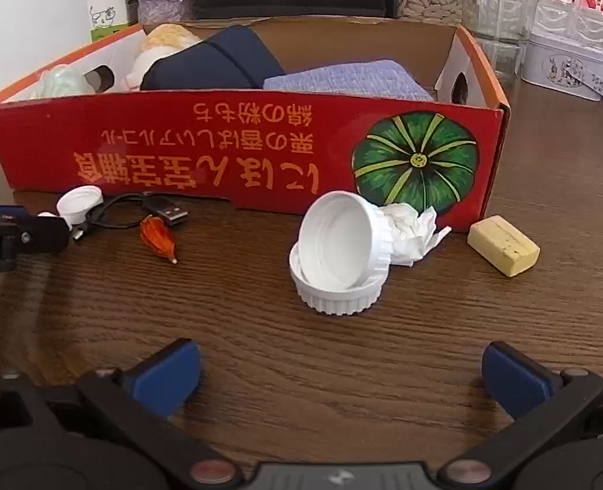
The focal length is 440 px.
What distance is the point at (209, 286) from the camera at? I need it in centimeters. Looks like 19.4 cm.
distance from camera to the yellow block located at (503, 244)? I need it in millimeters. About 190 mm.
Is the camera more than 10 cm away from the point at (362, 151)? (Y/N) Y
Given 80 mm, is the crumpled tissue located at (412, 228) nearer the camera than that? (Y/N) N
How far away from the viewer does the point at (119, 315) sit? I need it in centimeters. I'd say 18.2 cm.
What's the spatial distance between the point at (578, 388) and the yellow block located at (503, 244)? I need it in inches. Estimated: 5.0 in.
